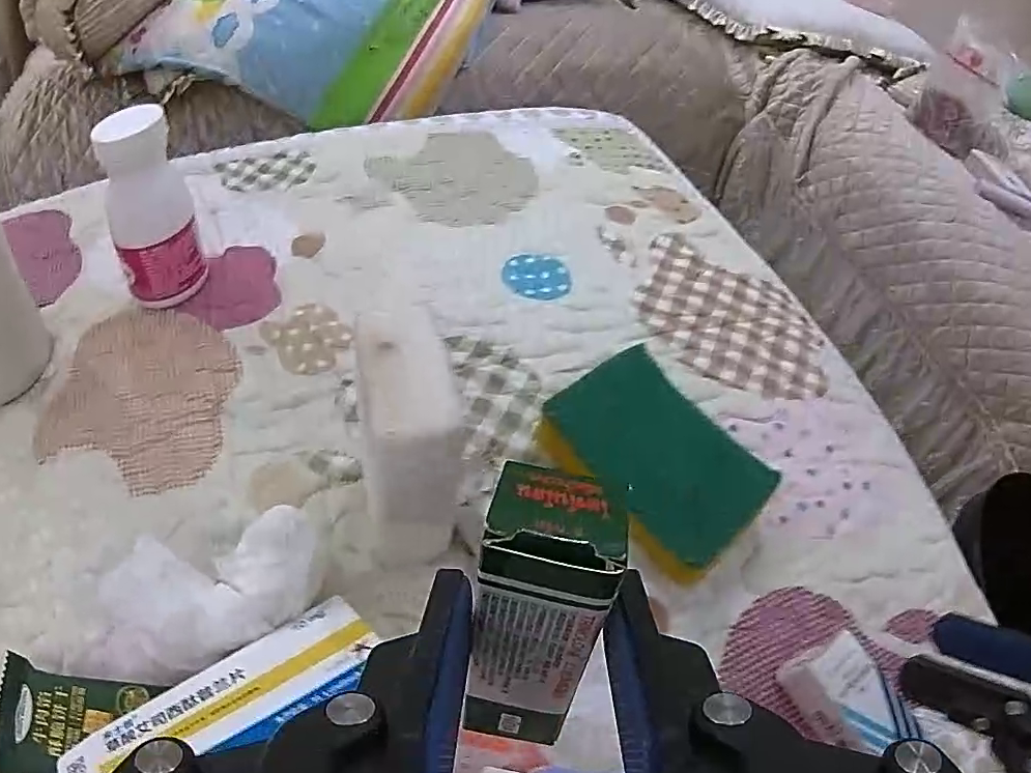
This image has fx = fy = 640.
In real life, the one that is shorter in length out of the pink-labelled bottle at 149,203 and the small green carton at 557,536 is the small green carton.
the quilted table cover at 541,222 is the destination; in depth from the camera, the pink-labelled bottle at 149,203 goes farther
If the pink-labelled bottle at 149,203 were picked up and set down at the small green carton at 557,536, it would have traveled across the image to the right.
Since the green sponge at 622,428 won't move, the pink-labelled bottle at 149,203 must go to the right in the image to meet it.
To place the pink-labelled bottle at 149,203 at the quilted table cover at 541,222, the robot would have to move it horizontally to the right in the image.
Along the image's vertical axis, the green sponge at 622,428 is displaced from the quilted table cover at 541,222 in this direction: down.
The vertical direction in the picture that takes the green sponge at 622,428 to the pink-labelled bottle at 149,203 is up.
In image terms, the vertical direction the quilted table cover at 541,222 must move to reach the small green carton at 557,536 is down.
